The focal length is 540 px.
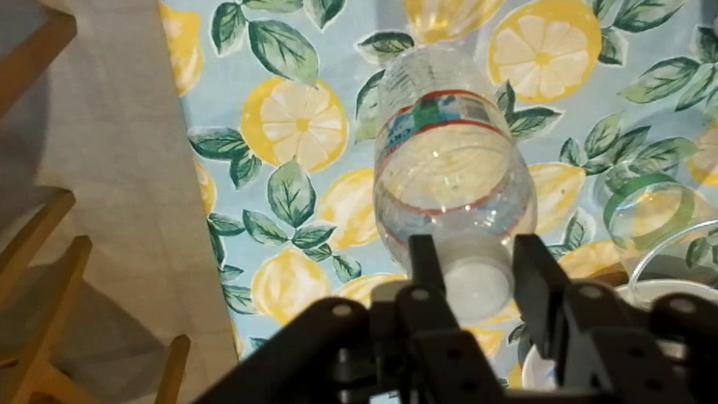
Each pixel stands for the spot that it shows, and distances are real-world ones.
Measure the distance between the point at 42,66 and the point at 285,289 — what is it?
0.78 m

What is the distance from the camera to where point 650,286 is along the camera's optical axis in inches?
19.27

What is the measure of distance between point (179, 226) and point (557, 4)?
122.3 centimetres

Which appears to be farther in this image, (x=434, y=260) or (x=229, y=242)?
(x=229, y=242)

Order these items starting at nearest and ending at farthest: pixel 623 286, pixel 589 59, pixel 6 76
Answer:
pixel 589 59, pixel 623 286, pixel 6 76

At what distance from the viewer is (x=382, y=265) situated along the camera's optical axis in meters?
0.47

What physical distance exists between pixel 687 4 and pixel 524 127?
0.430 feet

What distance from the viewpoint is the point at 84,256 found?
1.35m

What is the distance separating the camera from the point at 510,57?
36.8 cm

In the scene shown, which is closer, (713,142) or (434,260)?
(434,260)

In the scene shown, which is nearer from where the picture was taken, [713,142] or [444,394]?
[444,394]

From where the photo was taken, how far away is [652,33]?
364 mm

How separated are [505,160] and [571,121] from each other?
23.6 cm

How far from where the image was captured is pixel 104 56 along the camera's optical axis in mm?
1156

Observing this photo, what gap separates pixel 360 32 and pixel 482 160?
18.9 centimetres

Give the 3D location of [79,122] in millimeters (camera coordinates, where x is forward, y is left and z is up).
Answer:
(1224, 620, 176)

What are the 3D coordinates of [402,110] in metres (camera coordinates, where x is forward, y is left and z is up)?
(0.234, -0.019, 0.040)

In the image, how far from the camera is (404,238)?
194 mm

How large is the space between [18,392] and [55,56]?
0.63 metres

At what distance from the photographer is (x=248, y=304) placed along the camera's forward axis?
0.48 metres

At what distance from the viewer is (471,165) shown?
193mm

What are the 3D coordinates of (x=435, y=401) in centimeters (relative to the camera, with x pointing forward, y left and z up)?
(8.5, -1.2, -3.2)

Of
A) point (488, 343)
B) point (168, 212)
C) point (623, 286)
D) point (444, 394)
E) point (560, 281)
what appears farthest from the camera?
point (168, 212)
